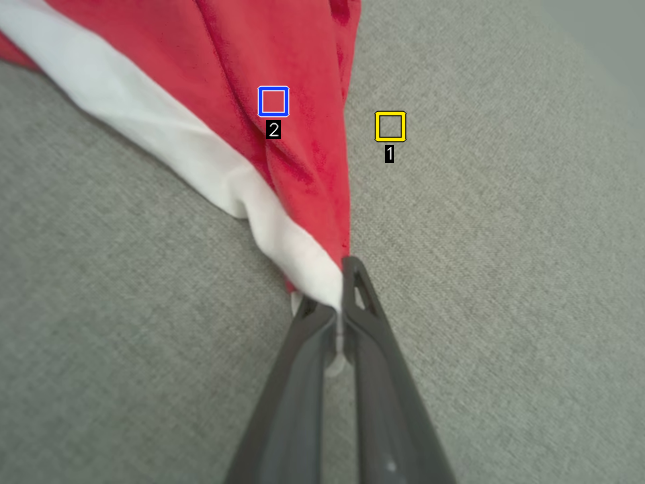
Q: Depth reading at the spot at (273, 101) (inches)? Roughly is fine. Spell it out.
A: Four inches
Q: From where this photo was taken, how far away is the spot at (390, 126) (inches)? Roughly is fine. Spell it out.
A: Five inches
